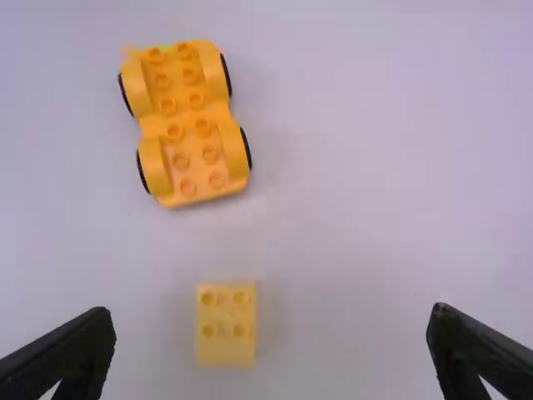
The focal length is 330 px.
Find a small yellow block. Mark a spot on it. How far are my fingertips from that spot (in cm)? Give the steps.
Where the fingertips would meet: pixel (269, 323), depth ≈ 9.5 cm
Small yellow block: pixel (226, 326), depth ≈ 16.6 cm
Forward = object depth − fingertip depth = 16.6 − 9.5 = 7.1 cm
Right of the fingertips ≈ -2.2 cm
Down from the fingertips ≈ 2.7 cm
Distance = √(forward² + right² + down²) = √(7.1² + (-2.2)² + 2.7²) = 7.9 cm
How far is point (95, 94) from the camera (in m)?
0.201
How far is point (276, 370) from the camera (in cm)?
18.8
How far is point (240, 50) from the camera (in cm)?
21.5
